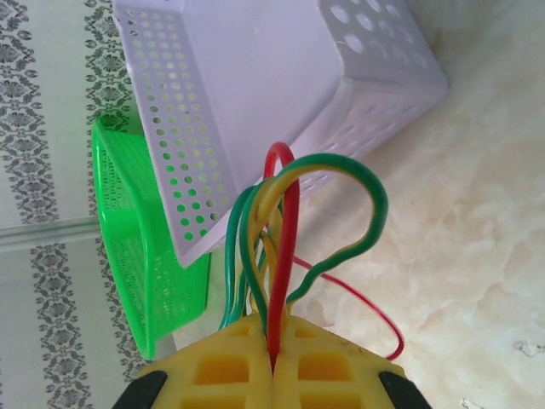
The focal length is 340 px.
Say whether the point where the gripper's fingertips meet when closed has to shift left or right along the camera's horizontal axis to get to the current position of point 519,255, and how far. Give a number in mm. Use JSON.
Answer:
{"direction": "right", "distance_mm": 112}

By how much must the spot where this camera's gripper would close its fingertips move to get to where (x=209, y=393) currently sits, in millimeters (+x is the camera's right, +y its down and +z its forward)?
(-12, -2, -34)

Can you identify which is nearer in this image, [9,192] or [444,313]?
[444,313]

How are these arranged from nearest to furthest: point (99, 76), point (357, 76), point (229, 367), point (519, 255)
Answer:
point (229, 367)
point (357, 76)
point (519, 255)
point (99, 76)

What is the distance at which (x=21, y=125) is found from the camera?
0.54m

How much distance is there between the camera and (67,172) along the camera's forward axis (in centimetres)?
66.9

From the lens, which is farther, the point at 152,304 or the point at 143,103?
the point at 152,304

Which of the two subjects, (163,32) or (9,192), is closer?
(163,32)

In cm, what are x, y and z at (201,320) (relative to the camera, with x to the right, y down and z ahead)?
(-11.5, 18.1, 53.8)

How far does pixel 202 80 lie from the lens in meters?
0.39

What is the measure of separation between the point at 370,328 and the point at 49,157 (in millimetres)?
645

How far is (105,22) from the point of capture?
462mm

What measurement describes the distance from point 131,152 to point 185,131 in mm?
171

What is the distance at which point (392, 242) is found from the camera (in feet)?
0.69

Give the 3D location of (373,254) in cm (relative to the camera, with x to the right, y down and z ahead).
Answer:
(6.7, 3.1, 22.3)

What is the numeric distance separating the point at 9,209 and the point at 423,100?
815 mm

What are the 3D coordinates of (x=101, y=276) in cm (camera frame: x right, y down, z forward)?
(-40.4, 16.1, 78.6)

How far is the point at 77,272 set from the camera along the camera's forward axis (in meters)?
0.77

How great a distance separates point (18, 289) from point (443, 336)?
2.710 ft

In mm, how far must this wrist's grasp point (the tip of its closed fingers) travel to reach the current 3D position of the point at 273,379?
31

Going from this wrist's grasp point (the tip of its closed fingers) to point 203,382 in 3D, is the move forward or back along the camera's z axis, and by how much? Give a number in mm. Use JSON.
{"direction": "back", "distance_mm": 24}

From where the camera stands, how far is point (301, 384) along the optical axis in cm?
6.1

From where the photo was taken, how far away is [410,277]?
201mm

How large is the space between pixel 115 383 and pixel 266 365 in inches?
30.25

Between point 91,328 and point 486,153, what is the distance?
0.80m

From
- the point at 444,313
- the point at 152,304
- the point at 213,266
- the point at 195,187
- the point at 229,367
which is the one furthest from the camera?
the point at 213,266

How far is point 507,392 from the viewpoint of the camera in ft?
0.54
